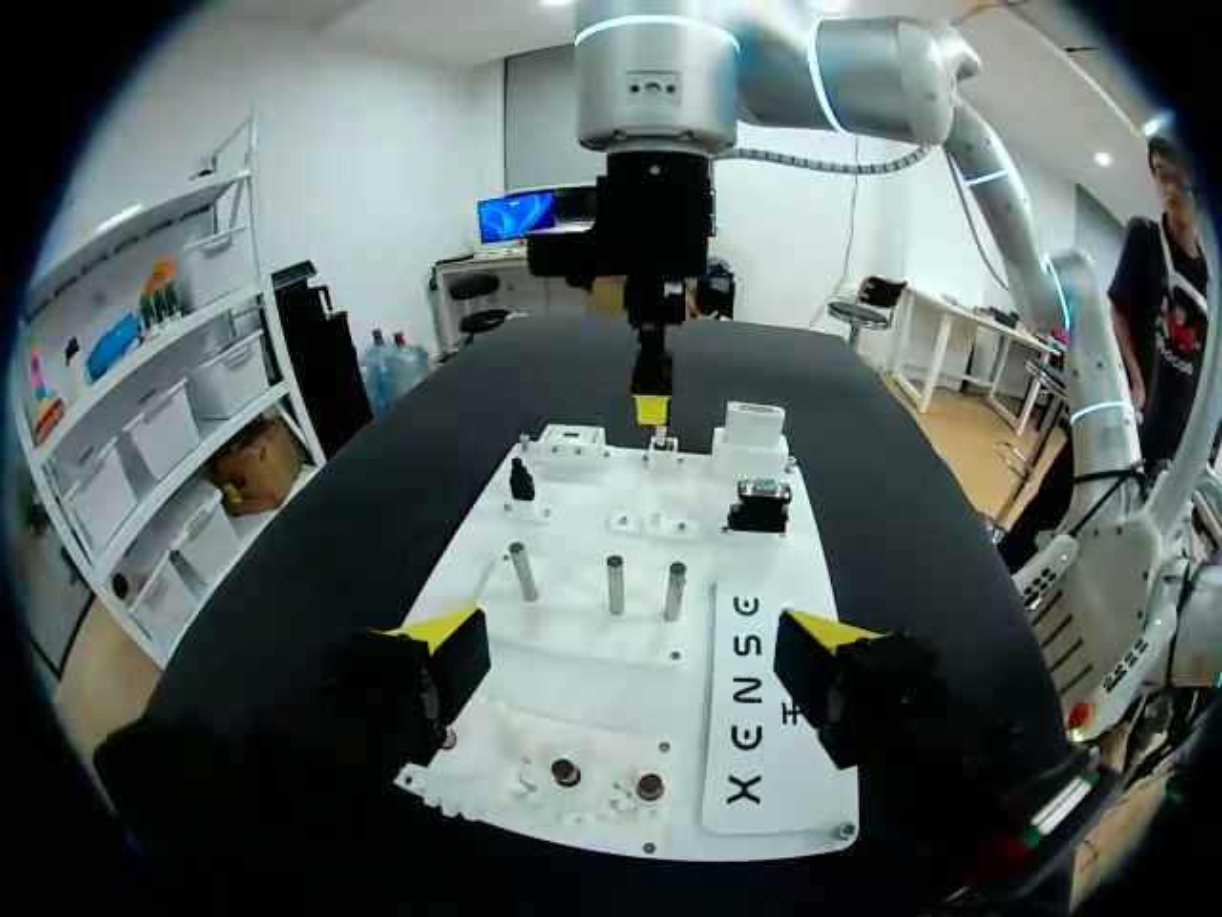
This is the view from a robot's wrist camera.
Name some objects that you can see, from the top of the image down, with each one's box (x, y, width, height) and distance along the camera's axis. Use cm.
1. computer monitor: [477, 191, 79, 54]; 247.4 cm
2. black stool: [829, 277, 78, 75]; 189.1 cm
3. water bottle: [359, 329, 32, 87]; 167.3 cm
4. water bottle: [386, 332, 44, 69]; 172.4 cm
5. white assembly board: [399, 426, 458, 436]; 16.9 cm
6. black connector: [510, 458, 27, 44]; 26.7 cm
7. black connector: [726, 480, 66, 55]; 24.3 cm
8. metal peg: [510, 543, 28, 59]; 19.5 cm
9. metal peg: [664, 562, 21, 61]; 18.6 cm

